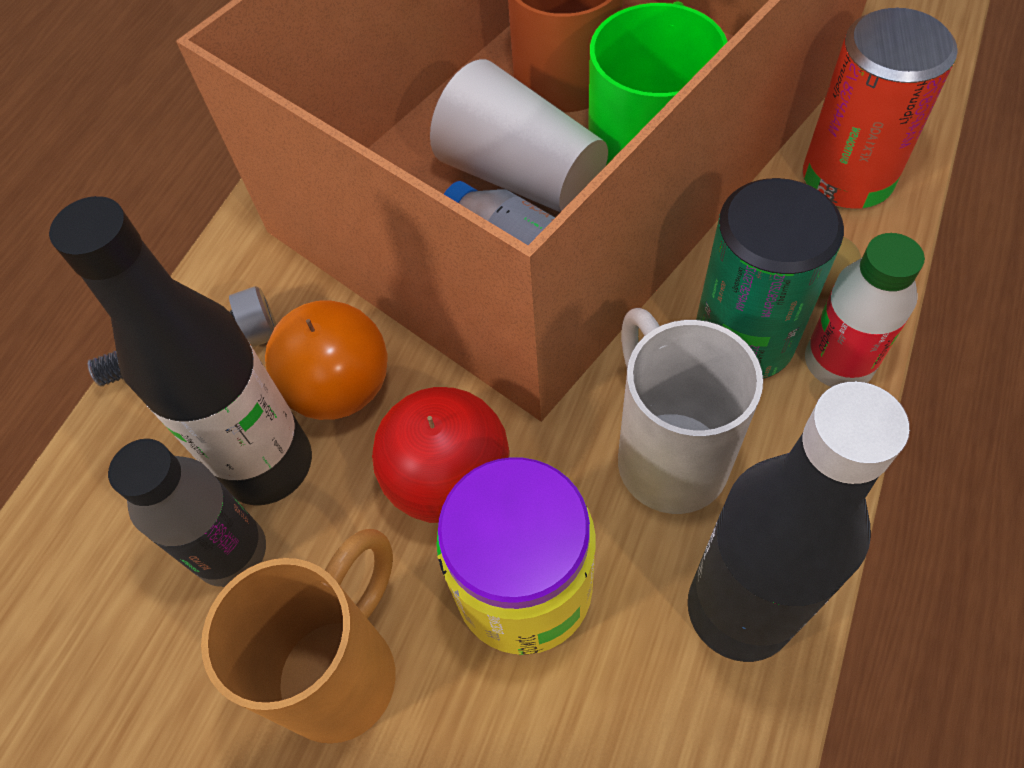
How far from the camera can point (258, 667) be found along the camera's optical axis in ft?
1.45

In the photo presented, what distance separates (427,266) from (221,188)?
1410 millimetres

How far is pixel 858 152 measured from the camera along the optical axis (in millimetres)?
567

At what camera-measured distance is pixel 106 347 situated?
157.0 cm

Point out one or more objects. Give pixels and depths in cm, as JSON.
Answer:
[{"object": "jar", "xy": [518, 554], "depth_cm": 40.0}]

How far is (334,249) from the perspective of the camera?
0.57 m

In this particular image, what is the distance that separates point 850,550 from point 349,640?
0.21m

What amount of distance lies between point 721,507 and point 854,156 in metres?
0.25

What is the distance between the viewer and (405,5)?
618mm

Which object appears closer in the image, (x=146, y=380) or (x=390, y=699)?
(x=146, y=380)

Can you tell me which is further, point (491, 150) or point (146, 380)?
point (491, 150)

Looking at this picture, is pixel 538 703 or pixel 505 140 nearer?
pixel 538 703

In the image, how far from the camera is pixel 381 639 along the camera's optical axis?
0.46 metres

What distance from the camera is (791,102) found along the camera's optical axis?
605 mm

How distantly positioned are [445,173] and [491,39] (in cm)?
15.0

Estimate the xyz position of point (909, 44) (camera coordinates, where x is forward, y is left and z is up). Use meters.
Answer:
(0.522, -0.242, 0.206)

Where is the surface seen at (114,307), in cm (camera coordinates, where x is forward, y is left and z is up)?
(37.0, 17.1, 3.3)

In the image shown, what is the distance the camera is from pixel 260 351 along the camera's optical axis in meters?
0.59
